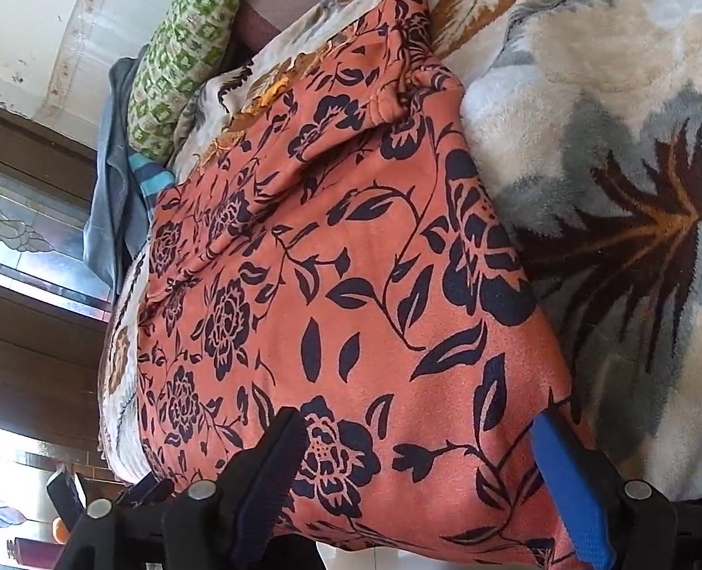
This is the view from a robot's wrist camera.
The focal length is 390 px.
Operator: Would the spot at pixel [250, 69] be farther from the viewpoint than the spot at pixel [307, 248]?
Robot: yes
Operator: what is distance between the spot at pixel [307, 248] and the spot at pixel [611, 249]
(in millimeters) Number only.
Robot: 161
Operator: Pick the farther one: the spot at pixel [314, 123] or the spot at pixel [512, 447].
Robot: spot at pixel [314, 123]
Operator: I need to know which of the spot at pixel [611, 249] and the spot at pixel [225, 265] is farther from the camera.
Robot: spot at pixel [225, 265]
